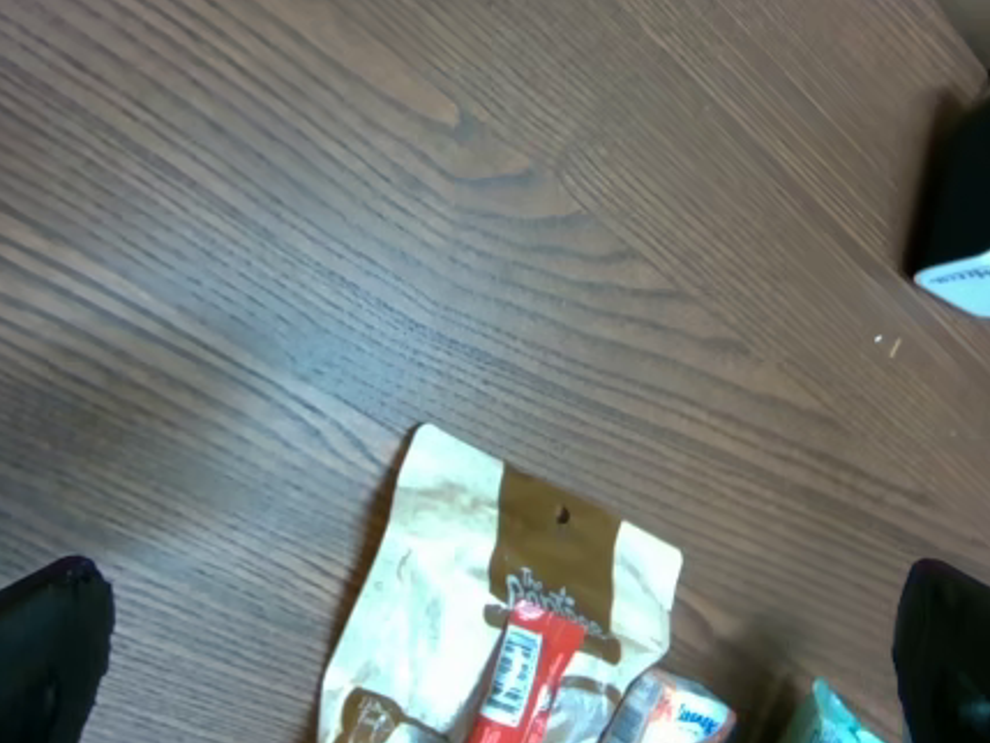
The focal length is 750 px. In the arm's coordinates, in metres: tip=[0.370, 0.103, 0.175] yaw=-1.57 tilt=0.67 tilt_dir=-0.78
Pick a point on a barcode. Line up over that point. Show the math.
Barcode: pixel (508, 693)
Spot straight below the gripper: (230, 430)
Gap right in the picture ≈ 0.090 m
Gap up in the picture ≈ -0.096 m
Picture right, in the arm's axes = (cos(yaw), sin(yaw)) = (cos(-1.57), sin(-1.57)) = (0.001, -1.000)
Picture up, in the arm's axes = (-sin(yaw), cos(yaw)) = (1.000, 0.001)
Move = gap right × picture right + gap up × picture up = 0.090 × (0.001, -1.000) + (-0.096) × (1.000, 0.001) = (-0.096, -0.090) m
Target = tip + move = (0.370, 0.103) + (-0.096, -0.090) = (0.274, 0.013) m
Length of the move = √((-0.096)² + (-0.090)²) = 0.132 m
Lined up already (within 0.02 m)? 0.132 ≥ 0.02, so no
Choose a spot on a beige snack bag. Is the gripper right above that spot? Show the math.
Beige snack bag: pixel (499, 541)
Spot straight below the gripper: (230, 430)
Gap right in the picture ≈ 0.096 m
Gap up in the picture ≈ -0.045 m
Picture right, in the arm's axes = (cos(yaw), sin(yaw)) = (cos(-1.57), sin(-1.57)) = (0.001, -1.000)
Picture up, in the arm's axes = (-sin(yaw), cos(yaw)) = (1.000, 0.001)
Move = gap right × picture right + gap up × picture up = 0.096 × (0.001, -1.000) + (-0.045) × (1.000, 0.001) = (-0.045, -0.096) m
Target = tip + move = (0.370, 0.103) + (-0.045, -0.096) = (0.325, 0.007) m
Length of the move = √((-0.045)² + (-0.096)²) = 0.106 m
Lined up (within 0.02 m)? 0.106 ≥ 0.02, so no
